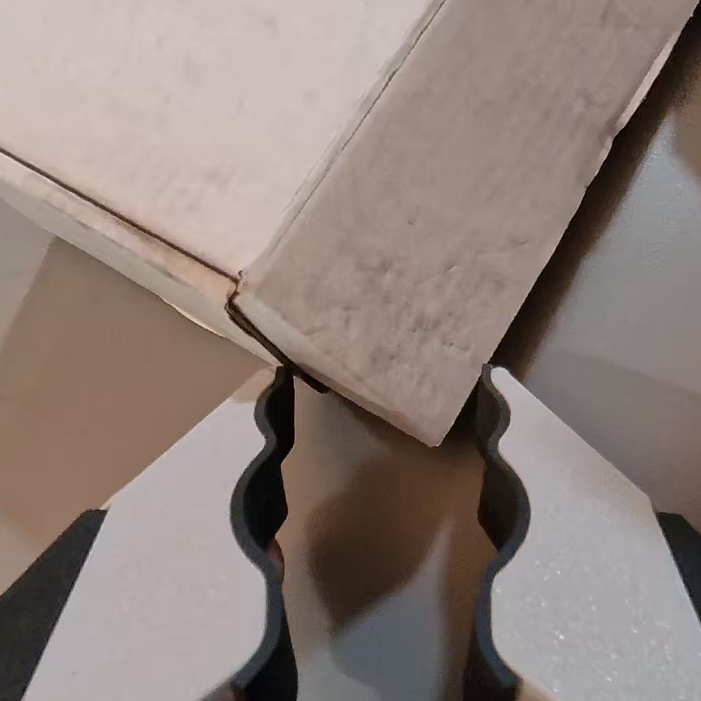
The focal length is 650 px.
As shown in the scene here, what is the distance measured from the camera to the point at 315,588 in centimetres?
14.6

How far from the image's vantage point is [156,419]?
0.175 m

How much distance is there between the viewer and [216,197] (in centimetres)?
11.9

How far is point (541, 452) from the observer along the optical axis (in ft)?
0.340

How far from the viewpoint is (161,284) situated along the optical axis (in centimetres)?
14.2

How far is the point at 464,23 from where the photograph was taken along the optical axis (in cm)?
12.4
